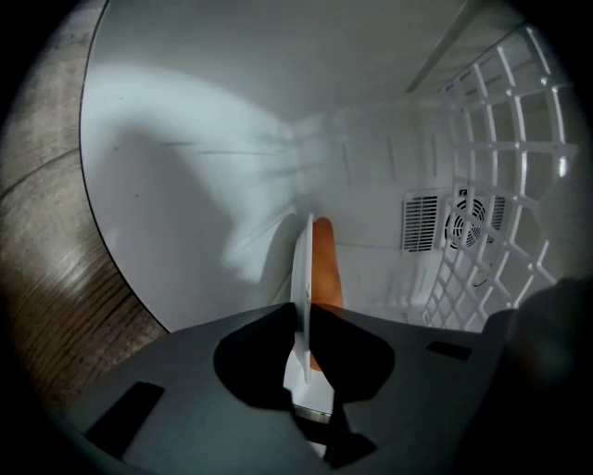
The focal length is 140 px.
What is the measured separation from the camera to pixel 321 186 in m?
0.193

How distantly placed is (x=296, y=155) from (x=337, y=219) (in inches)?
4.34

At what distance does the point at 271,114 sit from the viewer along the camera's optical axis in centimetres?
12.5

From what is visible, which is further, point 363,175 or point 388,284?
point 388,284

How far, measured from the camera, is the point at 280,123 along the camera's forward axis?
13.9 cm

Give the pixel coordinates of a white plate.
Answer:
(301, 270)

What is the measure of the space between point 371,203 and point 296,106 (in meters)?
0.162

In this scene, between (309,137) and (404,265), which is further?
(404,265)

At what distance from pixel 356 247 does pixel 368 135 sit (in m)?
0.163

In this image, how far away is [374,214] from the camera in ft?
0.614

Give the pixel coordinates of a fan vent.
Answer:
[463,224]

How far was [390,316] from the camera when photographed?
0.723ft

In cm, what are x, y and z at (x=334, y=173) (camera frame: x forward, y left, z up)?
(18.0, -5.1, 8.6)

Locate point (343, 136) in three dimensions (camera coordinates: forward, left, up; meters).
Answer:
(0.154, -0.059, 0.129)

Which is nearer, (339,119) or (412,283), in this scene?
(339,119)

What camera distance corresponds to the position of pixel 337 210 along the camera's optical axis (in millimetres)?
201

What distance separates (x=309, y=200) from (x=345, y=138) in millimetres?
99

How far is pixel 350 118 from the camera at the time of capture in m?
0.139

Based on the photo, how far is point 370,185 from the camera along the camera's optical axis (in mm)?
172
